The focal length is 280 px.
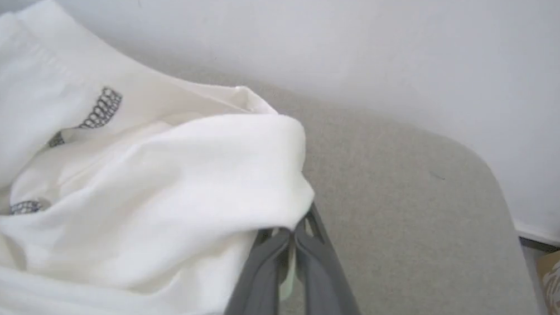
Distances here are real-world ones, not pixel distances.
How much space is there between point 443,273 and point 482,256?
6.2 cm

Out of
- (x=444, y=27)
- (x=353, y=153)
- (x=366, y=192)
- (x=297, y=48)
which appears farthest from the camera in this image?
(x=297, y=48)

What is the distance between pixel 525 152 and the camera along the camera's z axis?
47.1 centimetres

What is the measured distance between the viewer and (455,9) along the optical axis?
1.085 ft

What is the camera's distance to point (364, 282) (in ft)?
0.709

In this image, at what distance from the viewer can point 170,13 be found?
17.15 inches

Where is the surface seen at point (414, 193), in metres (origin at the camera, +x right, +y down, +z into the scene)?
(0.144, 0.038, 0.287)

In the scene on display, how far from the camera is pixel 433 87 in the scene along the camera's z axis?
1.375 feet

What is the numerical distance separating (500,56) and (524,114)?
12.5 centimetres

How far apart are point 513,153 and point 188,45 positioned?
612 millimetres

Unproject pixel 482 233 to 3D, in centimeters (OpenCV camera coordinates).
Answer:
(21.9, 8.2, 28.2)

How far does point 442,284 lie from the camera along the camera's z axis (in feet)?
0.761

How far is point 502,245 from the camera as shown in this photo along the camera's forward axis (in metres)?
0.282

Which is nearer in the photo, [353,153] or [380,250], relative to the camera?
[380,250]

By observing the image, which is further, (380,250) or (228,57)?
(228,57)

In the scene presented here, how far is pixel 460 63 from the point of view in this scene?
38.0cm

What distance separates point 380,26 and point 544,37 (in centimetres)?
20.5

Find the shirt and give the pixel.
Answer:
[133, 189]
